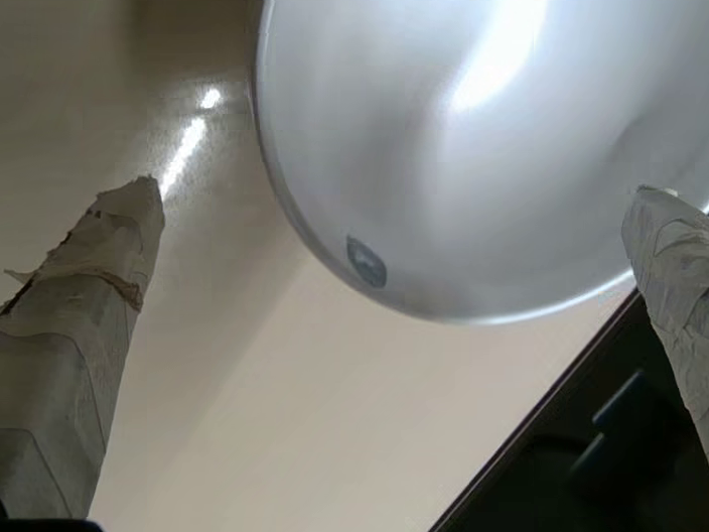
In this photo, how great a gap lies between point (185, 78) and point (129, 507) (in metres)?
0.163

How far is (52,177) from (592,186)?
140 millimetres

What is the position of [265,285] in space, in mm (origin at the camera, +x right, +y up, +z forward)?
(-28, -6, 207)

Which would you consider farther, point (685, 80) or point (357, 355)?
point (357, 355)

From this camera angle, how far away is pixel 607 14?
16.0 centimetres

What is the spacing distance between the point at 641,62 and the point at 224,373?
0.156 metres

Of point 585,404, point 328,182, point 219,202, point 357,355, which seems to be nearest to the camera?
point 328,182

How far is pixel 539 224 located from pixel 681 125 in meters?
0.041

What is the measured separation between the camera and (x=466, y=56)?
0.171m

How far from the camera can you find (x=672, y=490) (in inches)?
13.63

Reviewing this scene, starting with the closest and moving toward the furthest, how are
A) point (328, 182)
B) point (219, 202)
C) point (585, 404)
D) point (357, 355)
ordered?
point (328, 182) < point (219, 202) < point (357, 355) < point (585, 404)

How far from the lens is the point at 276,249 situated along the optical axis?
0.201 metres

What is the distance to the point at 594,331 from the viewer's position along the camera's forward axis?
265mm

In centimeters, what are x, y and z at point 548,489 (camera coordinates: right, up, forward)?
(9.1, -10.5, 31.4)

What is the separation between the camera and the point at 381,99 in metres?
0.166

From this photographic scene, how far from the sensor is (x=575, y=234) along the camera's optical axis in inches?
6.52

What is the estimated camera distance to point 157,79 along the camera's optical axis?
0.163 metres

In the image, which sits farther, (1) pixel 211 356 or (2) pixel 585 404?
(2) pixel 585 404

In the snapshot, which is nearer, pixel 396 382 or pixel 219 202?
pixel 219 202

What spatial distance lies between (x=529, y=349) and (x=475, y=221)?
0.108 m

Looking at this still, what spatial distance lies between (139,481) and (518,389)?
0.151m

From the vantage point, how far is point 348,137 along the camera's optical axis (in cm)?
16.0

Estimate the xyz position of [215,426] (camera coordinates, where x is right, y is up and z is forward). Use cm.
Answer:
(-5.0, -5.7, 23.4)
